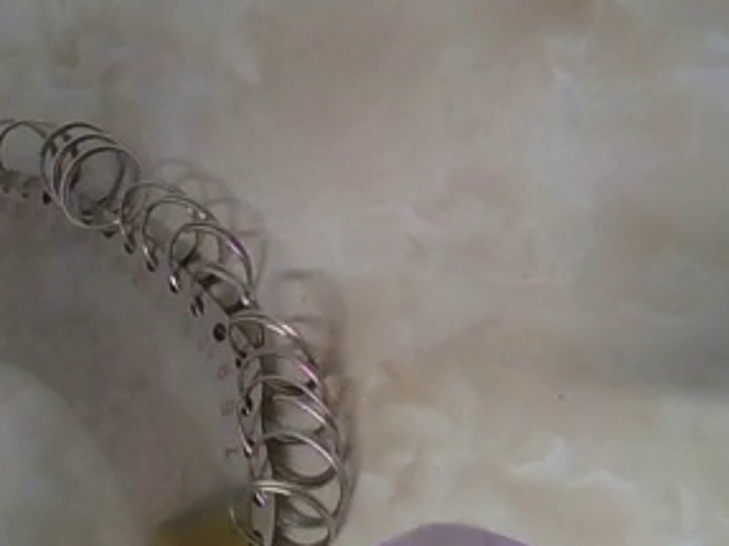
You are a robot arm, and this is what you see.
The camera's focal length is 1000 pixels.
The picture puts the surface at (234, 270) at a depth of 23.5 cm.
The direct distance between the surface at (87, 255) and the surface at (234, 270) works out to 5.4 cm.
From the lens, the surface at (87, 255) is about 26.6 cm away.
The z-distance from the camera to the surface at (407, 186) is 20.9 cm.
The direct distance between the surface at (407, 186) and the surface at (26, 245) works out to 12.8 cm.
In the real scene, the surface at (222, 133) and the surface at (16, 402) are separated by 9.9 cm, point to point.
